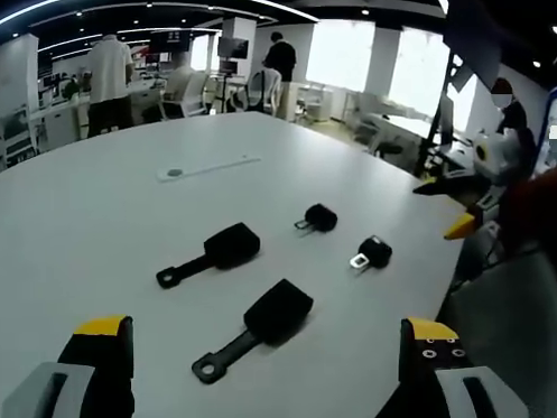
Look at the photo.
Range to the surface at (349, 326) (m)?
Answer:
approximately 0.269 meters
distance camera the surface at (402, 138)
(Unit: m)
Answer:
approximately 2.162 meters
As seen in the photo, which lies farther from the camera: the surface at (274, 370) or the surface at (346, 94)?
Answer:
the surface at (346, 94)
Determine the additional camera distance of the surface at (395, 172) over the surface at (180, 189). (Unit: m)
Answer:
approximately 0.262 meters
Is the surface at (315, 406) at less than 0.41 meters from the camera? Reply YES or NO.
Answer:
YES
